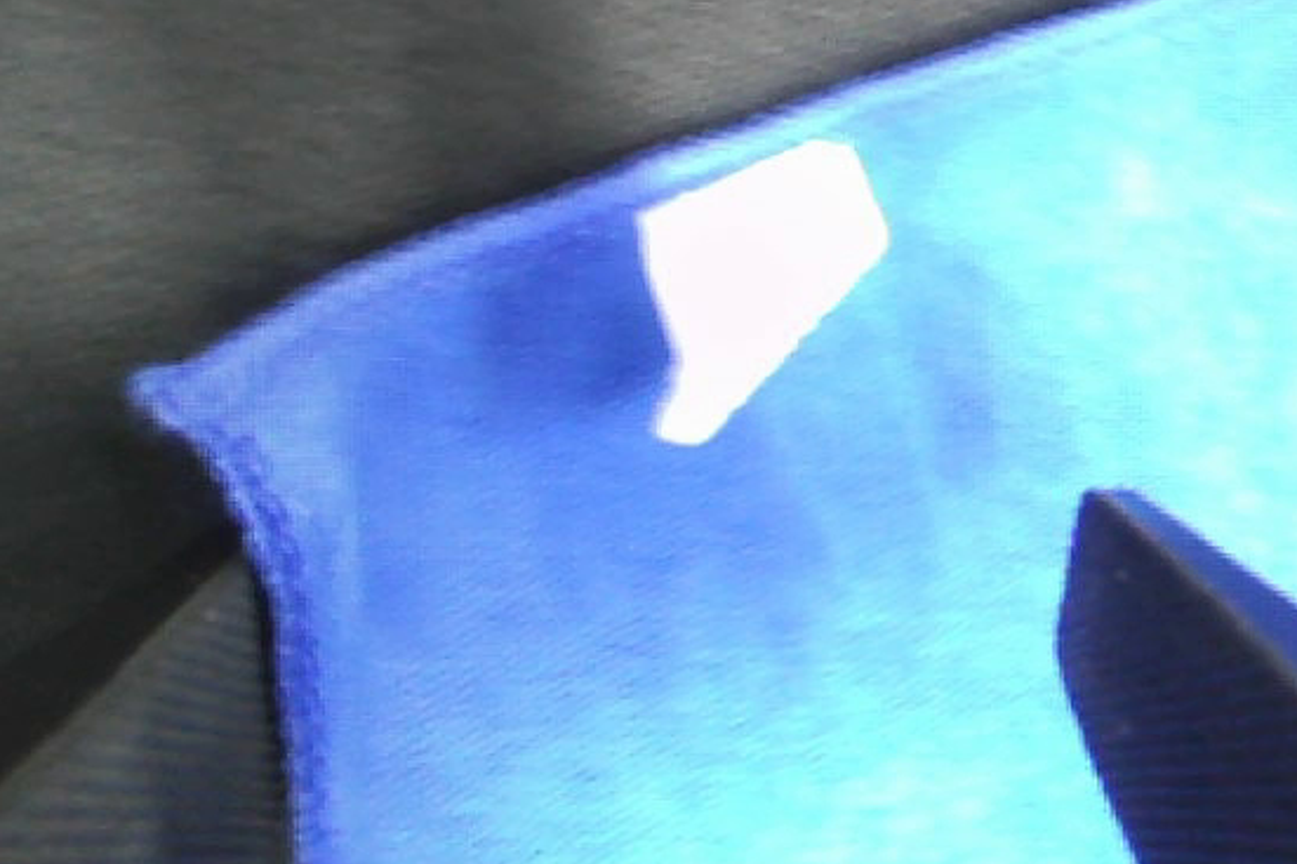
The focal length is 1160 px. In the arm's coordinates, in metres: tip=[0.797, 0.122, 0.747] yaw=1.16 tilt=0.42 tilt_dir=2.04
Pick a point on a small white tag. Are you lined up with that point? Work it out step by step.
Small white tag: at (756, 286)
Spot straight below the gripper: (668, 539)
Gap right in the image ≈ 0.010 m
Gap up in the image ≈ 0.029 m
Image right, in the arm's axes = (cos(yaw), sin(yaw)) = (cos(1.16), sin(1.16)) = (0.399, 0.917)
Image up, in the arm's axes = (-sin(yaw), cos(yaw)) = (-0.917, 0.399)
Move = gap right * image right + gap up * image up = 0.010 * (0.399, 0.917) + 0.029 * (-0.917, 0.399) = (-0.023, 0.021) m
Goal = tip + move = (0.797, 0.122) + (-0.023, 0.021) = (0.774, 0.143) m
Distance to move = sqrt((-0.023)^2 + 0.021^2) = 0.031 m
Lined up (within 0.02 m)? 0.031 >= 0.02, so no
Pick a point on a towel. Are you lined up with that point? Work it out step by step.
Towel: at (1133, 227)
Spot straight below the gripper: (668, 539)
Gap right in the image ≈ 0.061 m
Gap up in the image ≈ 0.037 m
Image right, in the arm's axes = (cos(yaw), sin(yaw)) = (cos(1.16), sin(1.16)) = (0.399, 0.917)
Image up, in the arm's axes = (-sin(yaw), cos(yaw)) = (-0.917, 0.399)
Move = gap right * image right + gap up * image up = 0.061 * (0.399, 0.917) + 0.037 * (-0.917, 0.399) = (-0.010, 0.071) m
Goal = tip + move = (0.797, 0.122) + (-0.010, 0.071) = (0.787, 0.193) m
Distance to move = sqrt((-0.010)^2 + 0.071^2) = 0.072 m
Lined up (within 0.02 m)? 0.072 >= 0.02, so no
